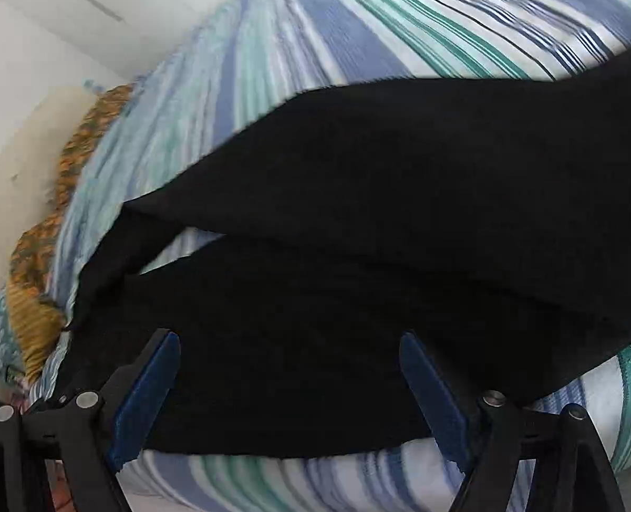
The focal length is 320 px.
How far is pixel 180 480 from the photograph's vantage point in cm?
17.6

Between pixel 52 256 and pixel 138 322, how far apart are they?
0.734 m

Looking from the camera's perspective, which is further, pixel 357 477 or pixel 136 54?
pixel 136 54

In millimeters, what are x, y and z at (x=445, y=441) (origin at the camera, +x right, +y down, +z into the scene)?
(36, 50, 71)

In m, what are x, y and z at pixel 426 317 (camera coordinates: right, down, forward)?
(0.047, 0.026, 0.128)

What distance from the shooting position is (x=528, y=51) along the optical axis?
0.499 ft

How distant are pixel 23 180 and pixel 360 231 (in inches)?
58.51

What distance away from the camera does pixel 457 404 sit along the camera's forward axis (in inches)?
2.80

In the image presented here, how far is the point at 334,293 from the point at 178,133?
0.505 metres

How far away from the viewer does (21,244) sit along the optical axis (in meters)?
0.733

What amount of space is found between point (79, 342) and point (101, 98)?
147.4cm

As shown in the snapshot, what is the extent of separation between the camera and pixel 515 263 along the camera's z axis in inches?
4.38

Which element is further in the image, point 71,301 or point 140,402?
point 71,301

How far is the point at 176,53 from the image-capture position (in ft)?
4.205

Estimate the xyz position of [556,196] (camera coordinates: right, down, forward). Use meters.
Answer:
(0.103, -0.024, 0.107)

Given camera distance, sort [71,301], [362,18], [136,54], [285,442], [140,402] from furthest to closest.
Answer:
[136,54] → [71,301] → [362,18] → [285,442] → [140,402]

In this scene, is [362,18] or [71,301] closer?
[362,18]

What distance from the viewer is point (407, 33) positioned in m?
0.237

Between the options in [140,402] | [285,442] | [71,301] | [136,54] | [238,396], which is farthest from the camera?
[136,54]

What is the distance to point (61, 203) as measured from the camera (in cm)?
95.7

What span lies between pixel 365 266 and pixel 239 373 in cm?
9.4

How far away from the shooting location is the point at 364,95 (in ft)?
0.684

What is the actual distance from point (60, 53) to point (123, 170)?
191.6 centimetres
